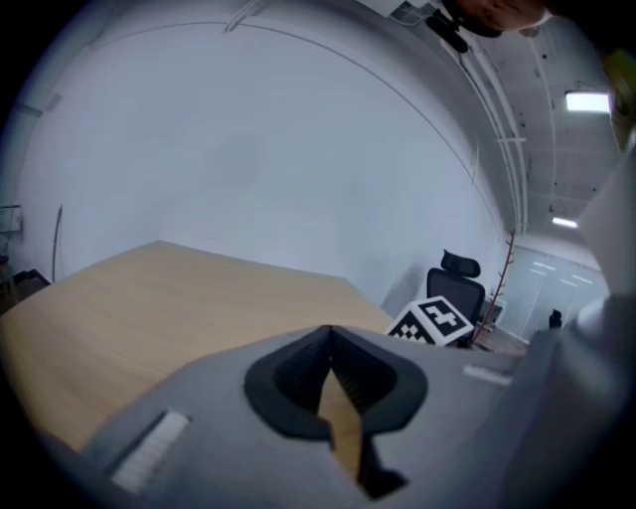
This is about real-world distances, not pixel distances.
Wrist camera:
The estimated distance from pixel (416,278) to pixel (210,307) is 1304 mm.
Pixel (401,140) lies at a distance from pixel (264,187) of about 883 mm.
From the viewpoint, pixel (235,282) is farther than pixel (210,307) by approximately 138 mm.
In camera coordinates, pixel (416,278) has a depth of 1087 mm.
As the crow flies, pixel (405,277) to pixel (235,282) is 1091 mm.
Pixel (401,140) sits 754 mm from the camera.
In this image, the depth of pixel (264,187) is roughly 589 mm.
